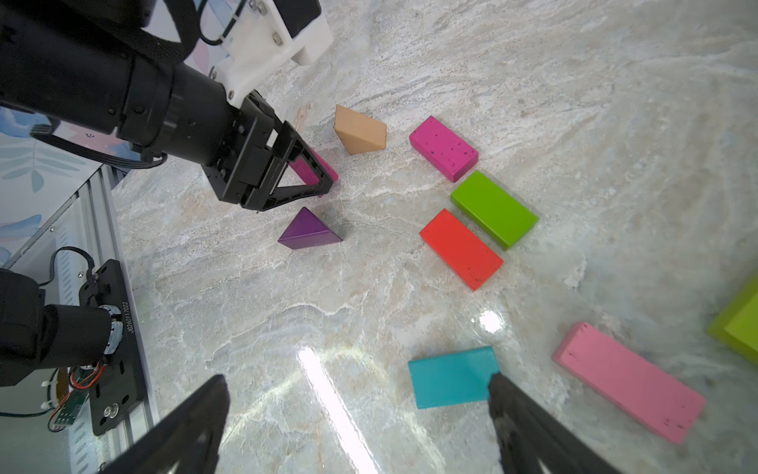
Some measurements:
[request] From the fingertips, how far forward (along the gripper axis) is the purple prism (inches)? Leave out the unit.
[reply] 6.2
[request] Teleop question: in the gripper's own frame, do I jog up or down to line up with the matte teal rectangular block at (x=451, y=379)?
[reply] down
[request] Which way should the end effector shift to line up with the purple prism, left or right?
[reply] left
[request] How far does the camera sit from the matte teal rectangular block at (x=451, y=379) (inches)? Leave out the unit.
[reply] 7.4
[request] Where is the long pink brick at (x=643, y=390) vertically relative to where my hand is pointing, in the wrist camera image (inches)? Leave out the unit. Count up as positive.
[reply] -2.2
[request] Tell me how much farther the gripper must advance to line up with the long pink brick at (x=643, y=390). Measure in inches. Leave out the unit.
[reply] 1.6
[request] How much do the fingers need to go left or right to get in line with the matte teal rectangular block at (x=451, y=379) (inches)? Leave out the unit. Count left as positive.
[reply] -2.4
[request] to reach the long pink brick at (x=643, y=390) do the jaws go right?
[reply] Yes.
